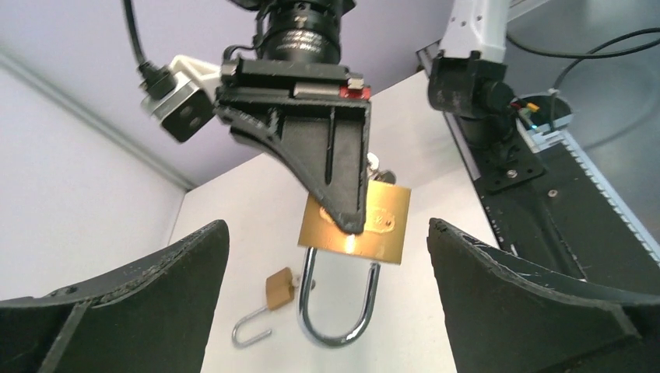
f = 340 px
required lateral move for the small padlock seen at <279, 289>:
left
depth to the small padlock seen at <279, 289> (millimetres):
532
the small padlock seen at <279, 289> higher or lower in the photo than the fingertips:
lower
